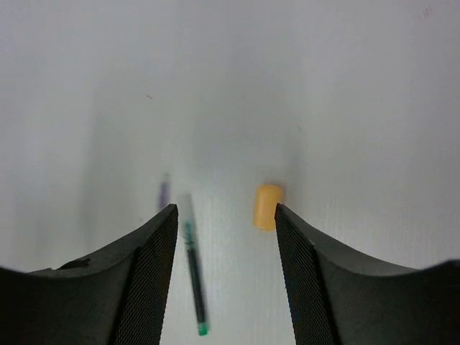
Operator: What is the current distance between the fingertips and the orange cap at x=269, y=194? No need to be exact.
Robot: 5in
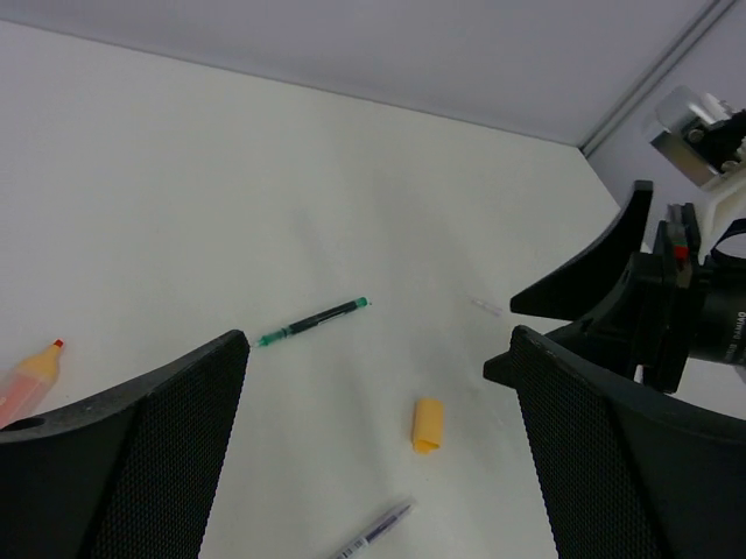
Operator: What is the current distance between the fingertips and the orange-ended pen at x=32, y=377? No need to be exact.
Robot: 10in
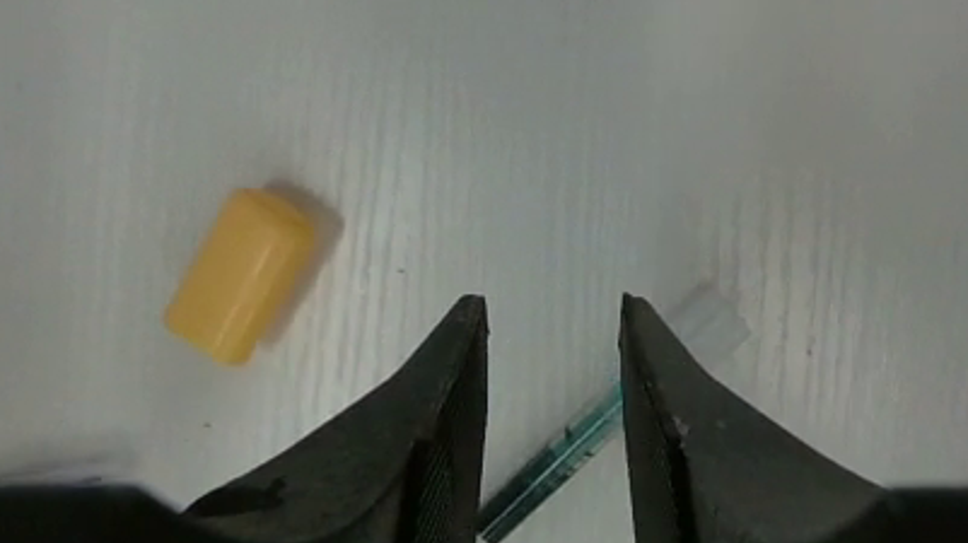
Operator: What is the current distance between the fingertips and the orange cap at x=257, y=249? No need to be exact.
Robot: 4in
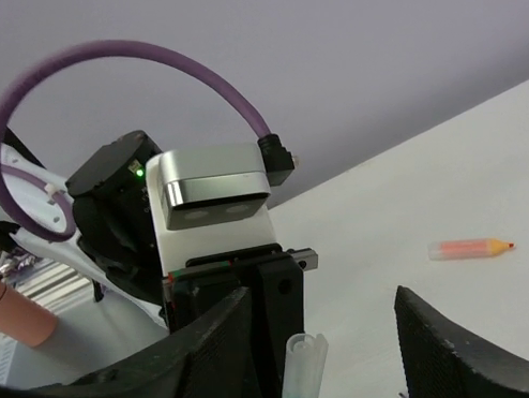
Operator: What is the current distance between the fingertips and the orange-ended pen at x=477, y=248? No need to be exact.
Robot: 16in
